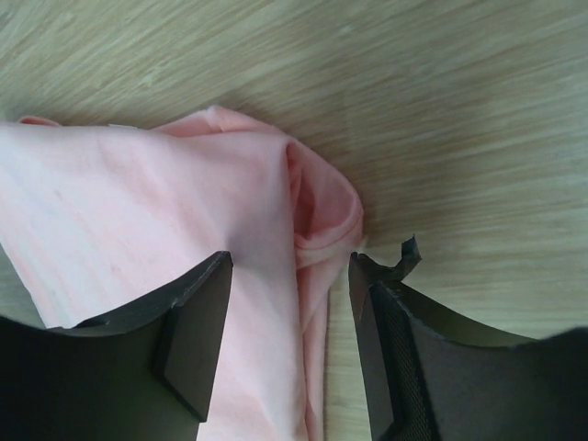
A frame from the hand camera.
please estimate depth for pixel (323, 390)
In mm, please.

199 mm

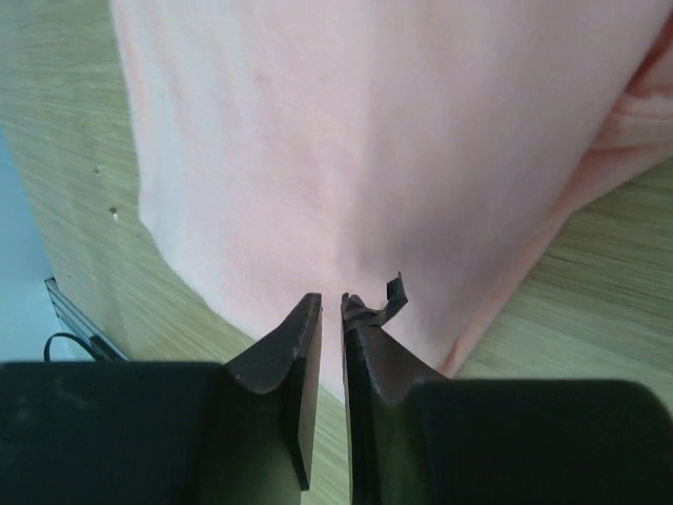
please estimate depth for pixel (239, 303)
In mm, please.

225 mm

